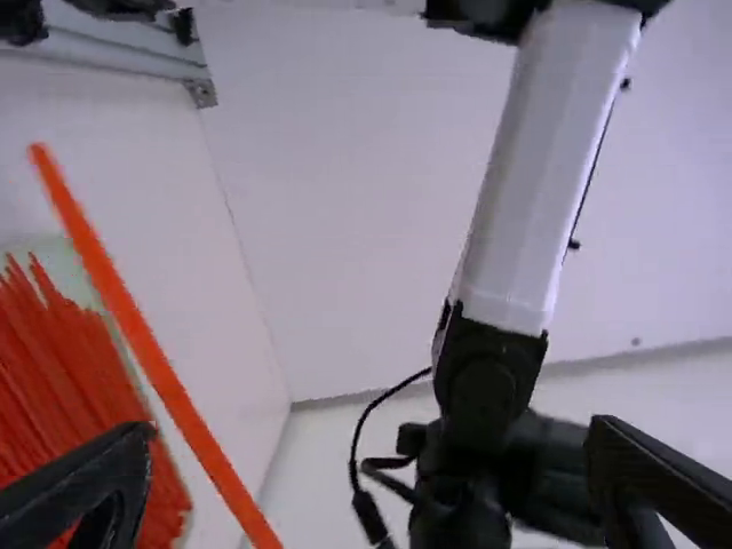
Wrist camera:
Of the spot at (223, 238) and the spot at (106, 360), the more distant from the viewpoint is the spot at (223, 238).
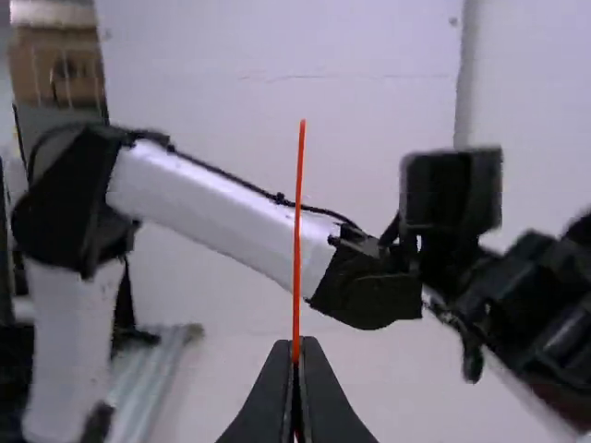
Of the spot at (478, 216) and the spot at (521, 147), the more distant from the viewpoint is the spot at (521, 147).
